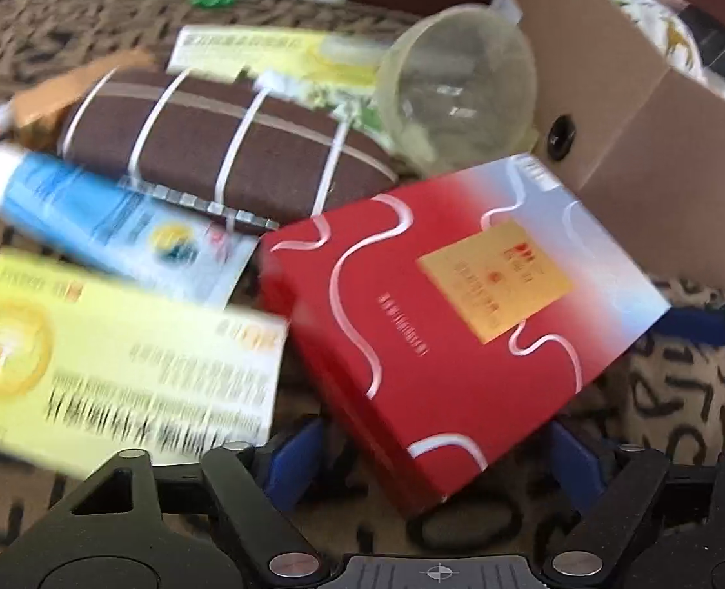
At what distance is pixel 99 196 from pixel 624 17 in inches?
9.51

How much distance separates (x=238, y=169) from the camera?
0.18 meters

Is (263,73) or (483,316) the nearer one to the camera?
(483,316)

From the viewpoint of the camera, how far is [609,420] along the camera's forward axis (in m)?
0.18

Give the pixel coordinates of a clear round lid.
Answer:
(461, 84)

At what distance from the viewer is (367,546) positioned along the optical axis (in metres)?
0.14

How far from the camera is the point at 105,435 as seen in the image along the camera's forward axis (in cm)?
12.6

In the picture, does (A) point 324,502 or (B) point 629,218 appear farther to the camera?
(B) point 629,218

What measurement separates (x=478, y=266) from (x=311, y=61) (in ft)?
0.52

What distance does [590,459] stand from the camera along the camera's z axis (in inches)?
4.15

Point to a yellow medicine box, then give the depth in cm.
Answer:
(106, 360), 13.8 cm

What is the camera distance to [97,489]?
8.1 cm

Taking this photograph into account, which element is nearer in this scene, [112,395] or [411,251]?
[112,395]

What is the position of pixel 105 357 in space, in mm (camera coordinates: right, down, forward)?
(-84, 19, 139)

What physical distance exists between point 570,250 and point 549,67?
130 mm

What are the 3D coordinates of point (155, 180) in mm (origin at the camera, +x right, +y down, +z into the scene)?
(-85, -46, 180)

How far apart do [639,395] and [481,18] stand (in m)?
0.19

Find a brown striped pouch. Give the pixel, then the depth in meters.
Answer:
(229, 155), 0.181 meters

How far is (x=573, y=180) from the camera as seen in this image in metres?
0.21

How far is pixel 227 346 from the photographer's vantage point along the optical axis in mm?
152

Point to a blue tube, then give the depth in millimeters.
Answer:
[99,219], 171 millimeters

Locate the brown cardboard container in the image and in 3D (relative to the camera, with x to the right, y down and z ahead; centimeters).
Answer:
[693,180], at (15.6, -5.7, 18.7)
